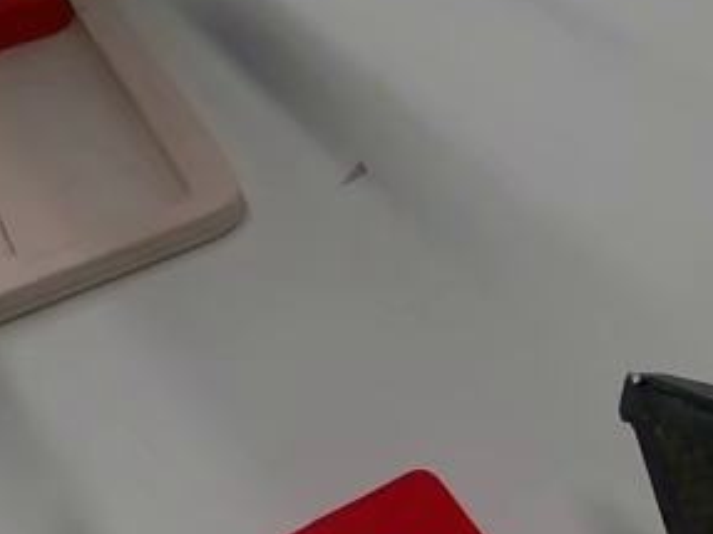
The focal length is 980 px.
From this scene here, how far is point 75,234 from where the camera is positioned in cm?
16.5

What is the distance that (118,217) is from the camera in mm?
168

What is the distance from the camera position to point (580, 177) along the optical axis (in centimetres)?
19.1

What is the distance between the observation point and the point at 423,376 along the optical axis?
16.0 centimetres

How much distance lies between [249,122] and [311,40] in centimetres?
2.8

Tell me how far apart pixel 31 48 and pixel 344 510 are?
0.12 meters

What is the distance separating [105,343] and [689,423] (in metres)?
0.10

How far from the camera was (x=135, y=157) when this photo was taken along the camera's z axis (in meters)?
0.18

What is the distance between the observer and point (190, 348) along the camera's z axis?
16.2 centimetres

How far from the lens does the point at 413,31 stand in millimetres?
217

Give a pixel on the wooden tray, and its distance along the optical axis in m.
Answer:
(31,147), 0.177 m

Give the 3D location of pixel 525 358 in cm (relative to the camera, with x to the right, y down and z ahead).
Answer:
(2.7, 1.5, 16.3)

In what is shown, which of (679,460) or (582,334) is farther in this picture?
(582,334)

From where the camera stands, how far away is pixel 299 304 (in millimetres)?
170

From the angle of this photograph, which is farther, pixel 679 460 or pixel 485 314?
pixel 485 314

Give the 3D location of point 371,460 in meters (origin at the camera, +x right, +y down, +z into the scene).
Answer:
(0.002, 0.029, 0.148)
